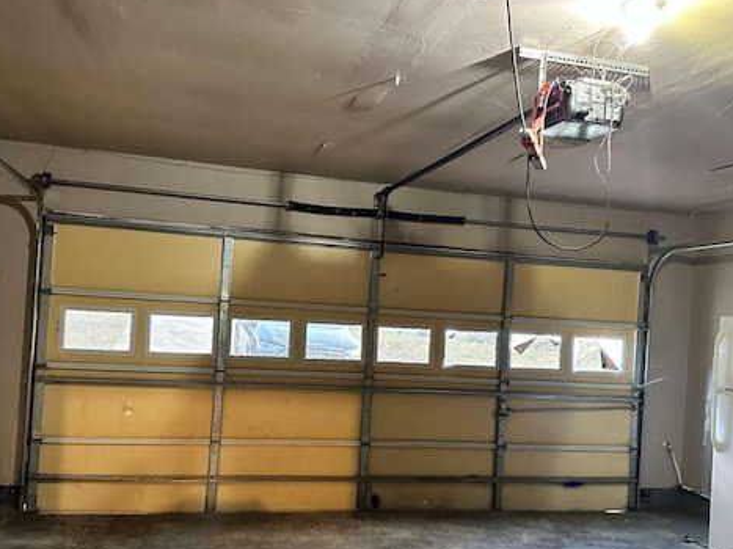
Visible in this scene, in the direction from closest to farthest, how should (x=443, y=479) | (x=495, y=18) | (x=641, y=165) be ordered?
(x=495, y=18)
(x=641, y=165)
(x=443, y=479)

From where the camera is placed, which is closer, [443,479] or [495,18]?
[495,18]

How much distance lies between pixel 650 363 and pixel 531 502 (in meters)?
1.64

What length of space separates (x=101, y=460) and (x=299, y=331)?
170 centimetres

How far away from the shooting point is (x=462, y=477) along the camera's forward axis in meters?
4.93

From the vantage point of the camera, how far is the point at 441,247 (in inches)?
198

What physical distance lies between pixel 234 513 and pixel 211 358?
118 cm

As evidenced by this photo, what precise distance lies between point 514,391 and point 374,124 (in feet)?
8.85

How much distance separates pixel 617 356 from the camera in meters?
5.32

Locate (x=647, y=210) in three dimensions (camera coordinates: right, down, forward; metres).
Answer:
(2.45, -0.55, 5.42)

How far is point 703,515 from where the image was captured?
503 centimetres

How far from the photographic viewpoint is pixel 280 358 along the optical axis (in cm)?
469

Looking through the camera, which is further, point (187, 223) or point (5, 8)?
point (187, 223)

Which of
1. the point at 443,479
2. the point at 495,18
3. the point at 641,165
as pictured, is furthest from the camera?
the point at 443,479

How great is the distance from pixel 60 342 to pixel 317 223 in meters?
2.07

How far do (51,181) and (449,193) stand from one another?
9.88ft

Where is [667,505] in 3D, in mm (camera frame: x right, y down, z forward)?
(2648, 2038, 5312)

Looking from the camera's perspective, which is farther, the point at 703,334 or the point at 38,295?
the point at 703,334

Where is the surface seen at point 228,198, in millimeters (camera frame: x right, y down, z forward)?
(-1046, -571, 4669)

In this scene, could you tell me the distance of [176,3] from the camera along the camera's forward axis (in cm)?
223

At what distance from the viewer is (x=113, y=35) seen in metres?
2.51

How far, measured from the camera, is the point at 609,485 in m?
5.20

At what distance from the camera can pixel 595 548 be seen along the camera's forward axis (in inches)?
164
